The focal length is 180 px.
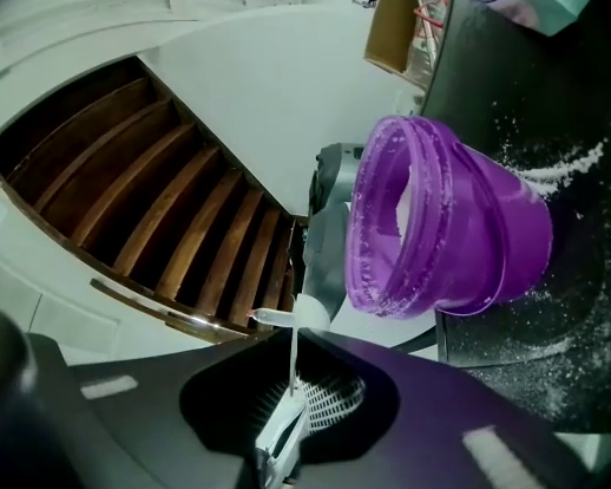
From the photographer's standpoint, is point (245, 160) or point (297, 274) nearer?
point (297, 274)

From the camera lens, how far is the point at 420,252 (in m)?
0.080

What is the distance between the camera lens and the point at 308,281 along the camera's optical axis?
47.2 cm

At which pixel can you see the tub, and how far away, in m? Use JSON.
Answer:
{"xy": [444, 222], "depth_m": 0.074}

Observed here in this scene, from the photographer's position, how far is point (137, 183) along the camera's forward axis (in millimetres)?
736

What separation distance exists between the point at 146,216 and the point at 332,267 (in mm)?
1064

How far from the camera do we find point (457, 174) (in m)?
0.070

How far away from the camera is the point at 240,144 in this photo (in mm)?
1258

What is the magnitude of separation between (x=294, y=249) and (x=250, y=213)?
1014 millimetres

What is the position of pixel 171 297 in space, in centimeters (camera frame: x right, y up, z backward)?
(-72.2, -28.9, -80.9)

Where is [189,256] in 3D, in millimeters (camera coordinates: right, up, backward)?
(-692, -77, -949)

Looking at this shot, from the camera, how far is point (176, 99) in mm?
905

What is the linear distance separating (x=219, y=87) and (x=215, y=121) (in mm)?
255

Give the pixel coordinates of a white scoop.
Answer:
(290, 318)

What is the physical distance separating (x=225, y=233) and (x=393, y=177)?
1326mm

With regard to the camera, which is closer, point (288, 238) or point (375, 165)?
point (375, 165)

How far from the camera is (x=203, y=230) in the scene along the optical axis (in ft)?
3.457

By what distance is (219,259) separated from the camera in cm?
119.0

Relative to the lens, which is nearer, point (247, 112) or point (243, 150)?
point (247, 112)
